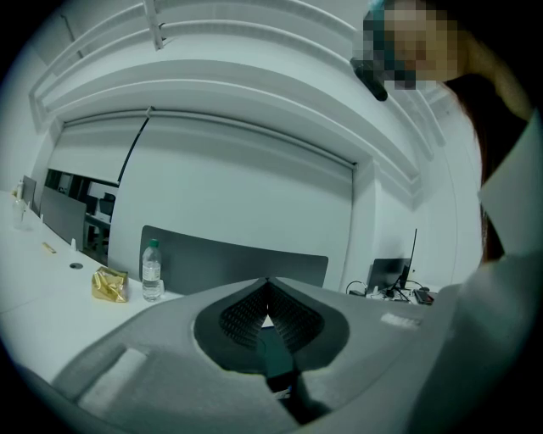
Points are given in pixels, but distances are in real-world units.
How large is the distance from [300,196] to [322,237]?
34.6 centimetres

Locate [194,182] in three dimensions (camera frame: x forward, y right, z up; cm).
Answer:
(70.0, -45.5, 20.0)

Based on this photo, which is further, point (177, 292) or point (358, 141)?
point (358, 141)

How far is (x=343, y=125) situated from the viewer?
80.8 cm

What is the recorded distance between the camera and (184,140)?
27.24 inches

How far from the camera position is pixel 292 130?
0.820m

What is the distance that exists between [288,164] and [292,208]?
0.311 meters

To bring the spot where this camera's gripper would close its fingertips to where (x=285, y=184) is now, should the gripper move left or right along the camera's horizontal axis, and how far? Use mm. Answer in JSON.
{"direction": "right", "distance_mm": 98}

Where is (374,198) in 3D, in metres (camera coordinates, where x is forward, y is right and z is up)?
(0.805, 0.791, 0.127)

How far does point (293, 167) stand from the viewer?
87.5 cm

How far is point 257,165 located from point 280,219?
38.3 cm

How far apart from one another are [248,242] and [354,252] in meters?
0.807

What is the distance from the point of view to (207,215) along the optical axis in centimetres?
70.8

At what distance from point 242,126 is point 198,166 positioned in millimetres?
416

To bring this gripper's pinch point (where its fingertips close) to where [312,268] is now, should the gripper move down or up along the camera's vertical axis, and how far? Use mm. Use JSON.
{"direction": "down", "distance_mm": 188}

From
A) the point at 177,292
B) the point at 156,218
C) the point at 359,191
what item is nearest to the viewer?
the point at 177,292

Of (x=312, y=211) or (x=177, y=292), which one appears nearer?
(x=177, y=292)

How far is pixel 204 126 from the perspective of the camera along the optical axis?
73.2 centimetres

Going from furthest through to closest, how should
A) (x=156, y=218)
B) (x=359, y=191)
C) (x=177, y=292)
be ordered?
(x=359, y=191) > (x=156, y=218) > (x=177, y=292)

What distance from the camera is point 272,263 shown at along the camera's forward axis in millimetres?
495

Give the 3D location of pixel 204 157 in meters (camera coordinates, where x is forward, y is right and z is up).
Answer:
(0.722, -0.419, 0.373)

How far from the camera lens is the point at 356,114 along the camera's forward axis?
0.716m

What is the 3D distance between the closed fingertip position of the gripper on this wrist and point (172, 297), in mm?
538

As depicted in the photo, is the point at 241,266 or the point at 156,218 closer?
the point at 241,266

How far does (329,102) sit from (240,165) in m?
0.800

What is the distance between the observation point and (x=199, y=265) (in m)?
0.426

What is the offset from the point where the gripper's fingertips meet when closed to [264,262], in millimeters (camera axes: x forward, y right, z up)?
(377, -30, -132)
